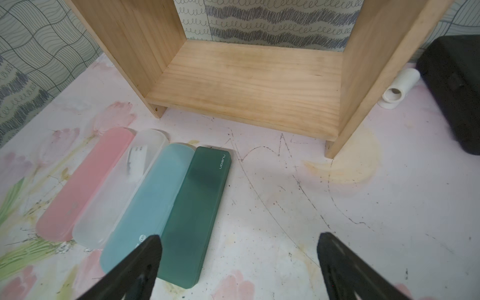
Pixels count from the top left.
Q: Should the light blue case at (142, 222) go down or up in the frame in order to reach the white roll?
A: up
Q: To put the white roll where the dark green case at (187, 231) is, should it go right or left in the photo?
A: left
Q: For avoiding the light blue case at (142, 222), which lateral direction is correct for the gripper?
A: right
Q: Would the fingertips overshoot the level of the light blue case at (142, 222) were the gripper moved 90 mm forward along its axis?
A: No.
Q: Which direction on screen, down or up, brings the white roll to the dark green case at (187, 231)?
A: down
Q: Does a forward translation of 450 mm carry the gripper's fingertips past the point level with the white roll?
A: Yes.
